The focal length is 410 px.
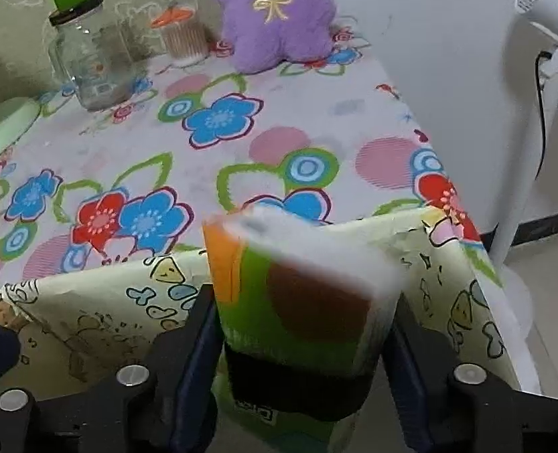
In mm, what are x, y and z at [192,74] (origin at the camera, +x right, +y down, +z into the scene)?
(-112, -191, 493)

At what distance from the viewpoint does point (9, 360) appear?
13.5cm

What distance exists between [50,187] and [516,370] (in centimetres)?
42.9

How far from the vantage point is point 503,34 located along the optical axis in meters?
0.575

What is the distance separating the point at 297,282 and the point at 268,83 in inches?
14.95

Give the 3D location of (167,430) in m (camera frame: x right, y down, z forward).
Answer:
(-0.022, 0.040, 0.071)

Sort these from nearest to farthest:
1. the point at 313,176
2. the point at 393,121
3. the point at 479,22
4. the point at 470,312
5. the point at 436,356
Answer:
the point at 436,356 → the point at 470,312 → the point at 313,176 → the point at 393,121 → the point at 479,22

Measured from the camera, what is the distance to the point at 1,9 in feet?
1.569

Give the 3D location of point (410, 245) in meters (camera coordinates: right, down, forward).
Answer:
(0.049, 0.008, 0.149)

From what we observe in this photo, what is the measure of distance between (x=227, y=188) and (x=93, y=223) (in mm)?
123

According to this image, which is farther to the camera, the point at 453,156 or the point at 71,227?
the point at 453,156

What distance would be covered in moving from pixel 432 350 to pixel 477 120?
2.439 ft

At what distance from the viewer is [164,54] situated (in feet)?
1.890

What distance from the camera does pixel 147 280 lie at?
0.153 metres

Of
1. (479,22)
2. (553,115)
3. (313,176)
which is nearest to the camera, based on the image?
(313,176)

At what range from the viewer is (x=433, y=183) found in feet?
0.941

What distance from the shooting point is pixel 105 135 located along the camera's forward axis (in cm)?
43.3

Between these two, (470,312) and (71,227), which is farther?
(71,227)

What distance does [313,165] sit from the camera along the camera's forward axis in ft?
1.068

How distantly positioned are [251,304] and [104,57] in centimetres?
45.4

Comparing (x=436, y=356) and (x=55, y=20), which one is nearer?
(x=436, y=356)

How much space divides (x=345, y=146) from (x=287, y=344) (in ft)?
0.851

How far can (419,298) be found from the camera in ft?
0.510
